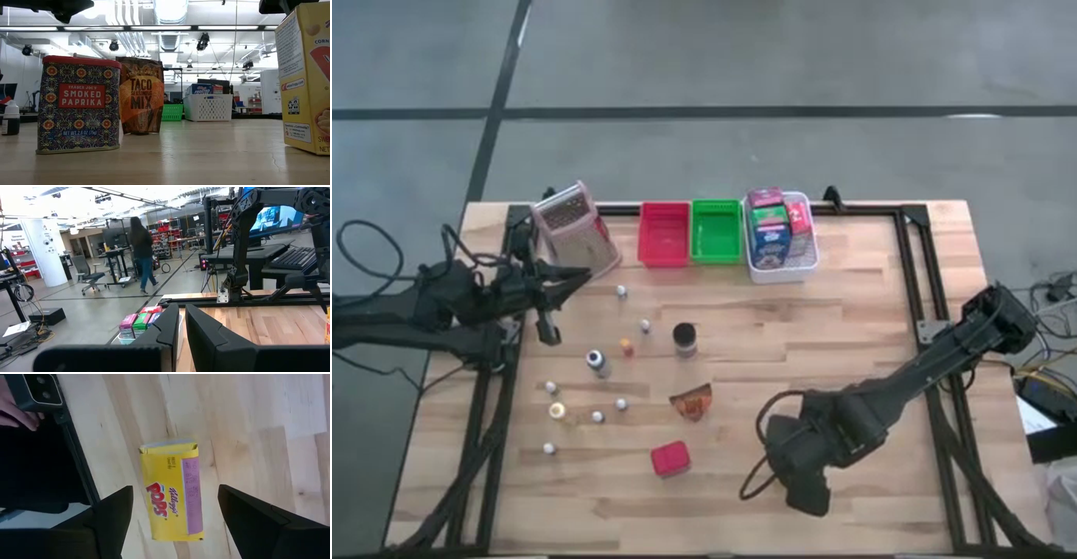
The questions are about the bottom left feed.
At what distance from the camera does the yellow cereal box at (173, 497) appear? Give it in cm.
roughly 11cm

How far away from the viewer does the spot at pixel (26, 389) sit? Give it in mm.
roughly 188mm

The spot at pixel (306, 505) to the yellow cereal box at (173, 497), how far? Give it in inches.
roughly 8in

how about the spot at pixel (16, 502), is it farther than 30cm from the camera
yep

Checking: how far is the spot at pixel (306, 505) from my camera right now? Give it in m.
roughly 0.22m

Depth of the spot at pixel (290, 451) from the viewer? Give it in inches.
roughly 8in

